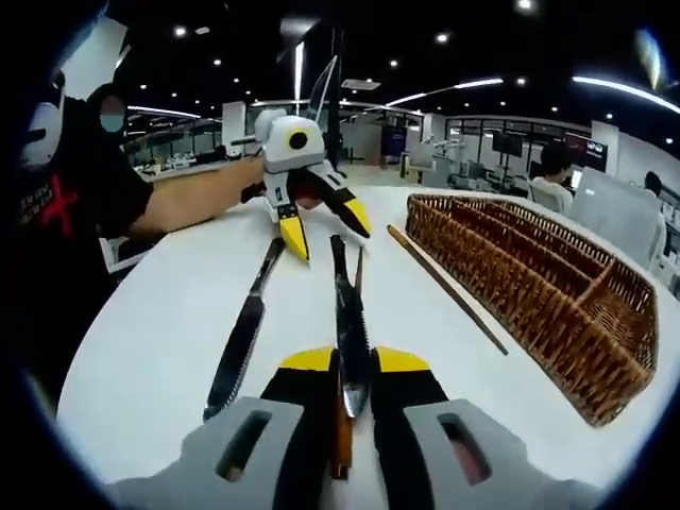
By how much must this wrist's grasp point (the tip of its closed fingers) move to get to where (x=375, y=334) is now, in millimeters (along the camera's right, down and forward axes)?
(5, 6, 23)

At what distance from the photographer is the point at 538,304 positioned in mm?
114

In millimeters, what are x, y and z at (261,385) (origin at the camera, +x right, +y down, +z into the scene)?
(-54, 83, 109)

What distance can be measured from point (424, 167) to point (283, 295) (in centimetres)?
434.9

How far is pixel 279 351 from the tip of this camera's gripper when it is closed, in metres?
0.06

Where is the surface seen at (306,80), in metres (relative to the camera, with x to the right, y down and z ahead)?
(-1.089, -3.997, 4.202)

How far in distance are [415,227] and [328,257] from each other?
0.12 metres

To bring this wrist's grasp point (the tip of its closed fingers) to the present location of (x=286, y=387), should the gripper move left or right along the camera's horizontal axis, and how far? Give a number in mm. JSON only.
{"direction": "left", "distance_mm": 36}

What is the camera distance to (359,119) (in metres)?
5.21

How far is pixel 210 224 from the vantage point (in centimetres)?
32.7

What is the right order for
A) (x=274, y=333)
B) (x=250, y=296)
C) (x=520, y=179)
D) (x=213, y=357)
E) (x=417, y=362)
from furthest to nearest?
1. (x=520, y=179)
2. (x=250, y=296)
3. (x=274, y=333)
4. (x=213, y=357)
5. (x=417, y=362)

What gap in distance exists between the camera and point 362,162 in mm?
5502

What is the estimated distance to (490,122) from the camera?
14.398ft

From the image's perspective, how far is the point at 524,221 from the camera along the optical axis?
0.27m

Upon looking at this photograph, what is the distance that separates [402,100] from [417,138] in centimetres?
115.1

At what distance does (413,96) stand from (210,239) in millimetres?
6201

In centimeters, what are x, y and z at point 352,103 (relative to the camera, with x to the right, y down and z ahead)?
(0.3, -379.5, 506.3)

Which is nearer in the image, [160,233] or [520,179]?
[160,233]

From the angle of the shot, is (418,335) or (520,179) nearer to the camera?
(418,335)

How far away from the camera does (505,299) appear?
14.5 cm

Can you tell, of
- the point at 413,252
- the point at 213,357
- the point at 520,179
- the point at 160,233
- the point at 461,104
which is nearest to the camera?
the point at 213,357

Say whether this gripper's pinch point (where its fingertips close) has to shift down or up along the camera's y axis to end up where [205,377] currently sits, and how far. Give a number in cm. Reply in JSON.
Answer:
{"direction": "down", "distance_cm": 2.7}

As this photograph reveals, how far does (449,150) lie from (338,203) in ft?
19.03

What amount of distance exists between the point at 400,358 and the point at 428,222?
0.617 feet

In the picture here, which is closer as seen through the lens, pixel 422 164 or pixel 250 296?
pixel 250 296

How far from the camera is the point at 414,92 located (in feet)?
15.03

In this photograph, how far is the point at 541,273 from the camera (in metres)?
0.17
